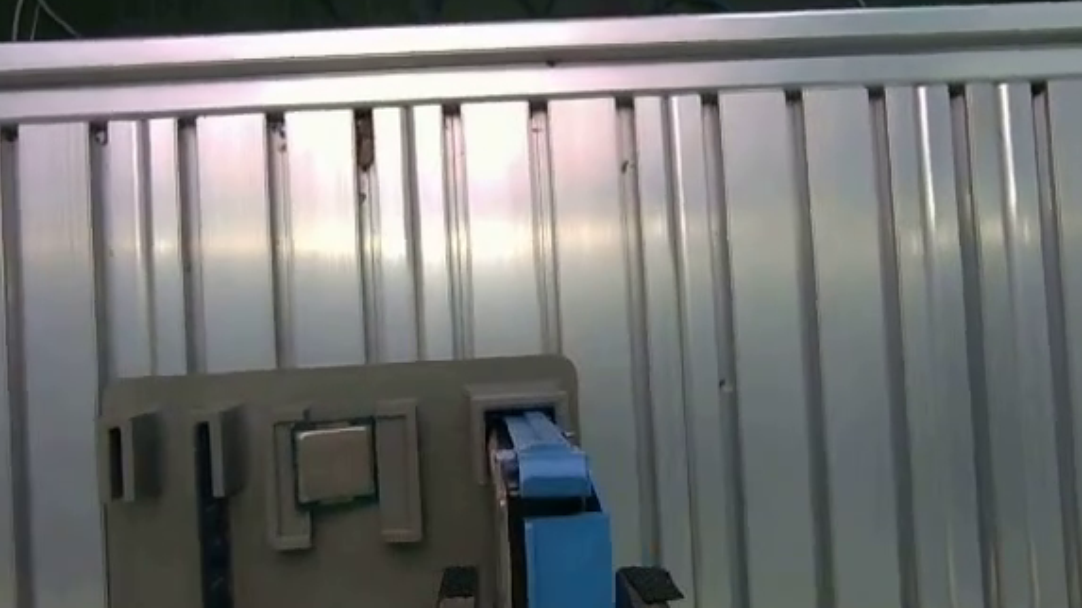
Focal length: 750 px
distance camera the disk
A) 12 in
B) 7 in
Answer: B
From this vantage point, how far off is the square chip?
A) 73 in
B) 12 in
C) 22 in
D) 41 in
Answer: B
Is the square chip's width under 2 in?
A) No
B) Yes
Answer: B
